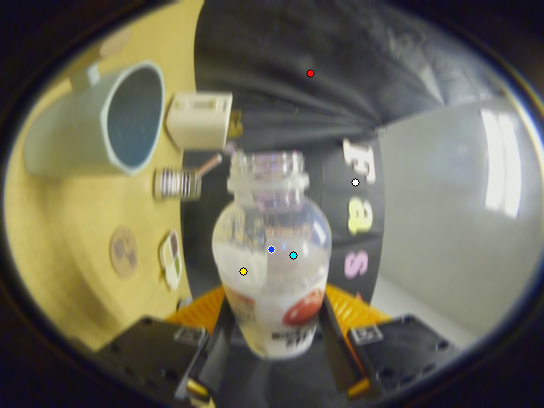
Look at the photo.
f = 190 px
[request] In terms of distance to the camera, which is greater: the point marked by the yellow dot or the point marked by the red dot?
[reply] the point marked by the red dot
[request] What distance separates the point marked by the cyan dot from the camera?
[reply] 8.1 centimeters
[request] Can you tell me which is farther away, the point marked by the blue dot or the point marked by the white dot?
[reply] the point marked by the white dot
